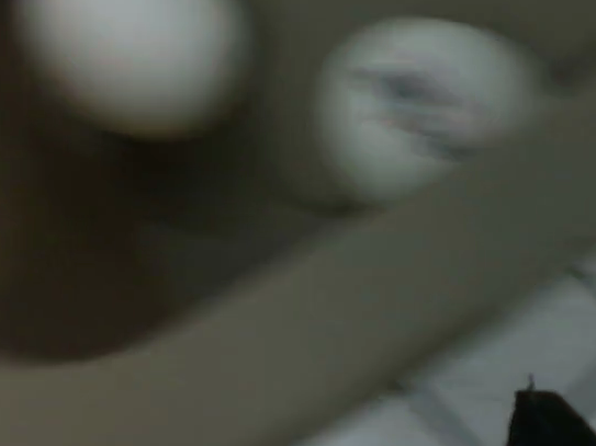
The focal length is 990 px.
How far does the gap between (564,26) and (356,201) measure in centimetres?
6.7

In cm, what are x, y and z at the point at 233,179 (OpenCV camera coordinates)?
(-1.4, -1.0, 22.3)

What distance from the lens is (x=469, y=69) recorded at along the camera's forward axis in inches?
7.85

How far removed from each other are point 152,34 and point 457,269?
4.83 inches

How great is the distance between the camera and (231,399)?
0.10m

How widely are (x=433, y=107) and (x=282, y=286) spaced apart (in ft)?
0.34

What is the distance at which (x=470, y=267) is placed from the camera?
10.0 cm

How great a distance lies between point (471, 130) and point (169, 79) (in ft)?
0.21

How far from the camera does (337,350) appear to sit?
0.317 ft

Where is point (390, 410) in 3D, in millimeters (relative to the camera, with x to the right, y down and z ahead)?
(19, 38, 201)

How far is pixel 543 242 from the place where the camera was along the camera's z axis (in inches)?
3.99

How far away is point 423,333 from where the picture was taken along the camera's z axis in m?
0.10

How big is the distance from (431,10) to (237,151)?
0.06 meters

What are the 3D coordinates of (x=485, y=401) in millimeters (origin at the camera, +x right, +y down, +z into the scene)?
(38, 36, 200)

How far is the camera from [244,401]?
9.5 centimetres

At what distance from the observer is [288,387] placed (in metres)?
0.10

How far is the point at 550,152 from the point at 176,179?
0.13 metres

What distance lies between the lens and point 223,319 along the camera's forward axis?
0.10 meters
